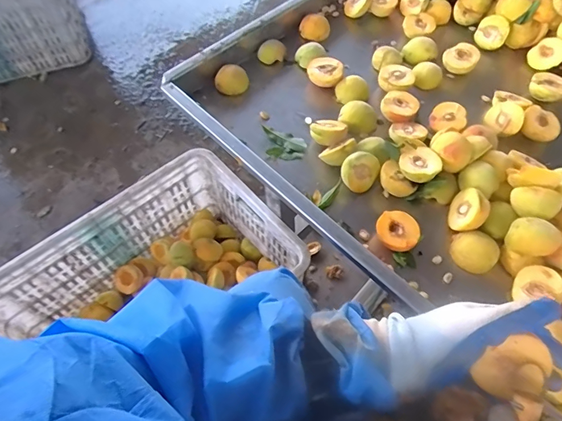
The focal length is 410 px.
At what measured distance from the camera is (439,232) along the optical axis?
59.7 cm

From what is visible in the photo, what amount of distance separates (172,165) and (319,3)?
447mm

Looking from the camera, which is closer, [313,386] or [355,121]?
[313,386]

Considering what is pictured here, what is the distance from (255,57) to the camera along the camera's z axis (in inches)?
30.75

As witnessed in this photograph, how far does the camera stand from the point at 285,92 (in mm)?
738

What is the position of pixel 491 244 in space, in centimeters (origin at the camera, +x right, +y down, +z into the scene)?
(28.2, 4.6, 54.4)

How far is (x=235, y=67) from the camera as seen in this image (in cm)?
72.9

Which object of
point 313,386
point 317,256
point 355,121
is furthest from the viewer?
point 317,256

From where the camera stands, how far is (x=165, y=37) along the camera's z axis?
4.442 ft

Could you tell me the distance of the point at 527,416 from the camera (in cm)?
31.7

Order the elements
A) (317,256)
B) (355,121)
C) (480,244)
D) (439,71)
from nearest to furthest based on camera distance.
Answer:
(480,244)
(355,121)
(439,71)
(317,256)

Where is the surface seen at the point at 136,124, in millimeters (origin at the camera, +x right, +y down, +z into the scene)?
(-413, -247, 1163)

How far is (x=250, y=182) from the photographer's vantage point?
3.527 ft

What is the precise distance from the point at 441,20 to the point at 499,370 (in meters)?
0.72

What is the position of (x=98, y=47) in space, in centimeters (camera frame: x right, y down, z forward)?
(-55.2, -49.3, 122.9)

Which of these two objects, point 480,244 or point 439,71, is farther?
point 439,71

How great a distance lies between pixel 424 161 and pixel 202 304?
0.38 meters

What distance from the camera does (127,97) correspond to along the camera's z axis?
46.75 inches

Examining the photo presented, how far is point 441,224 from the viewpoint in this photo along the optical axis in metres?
0.60

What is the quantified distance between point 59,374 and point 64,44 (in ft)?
3.76

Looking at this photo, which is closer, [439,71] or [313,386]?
[313,386]

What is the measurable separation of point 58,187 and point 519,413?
1.04m

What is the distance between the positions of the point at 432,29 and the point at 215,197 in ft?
1.85
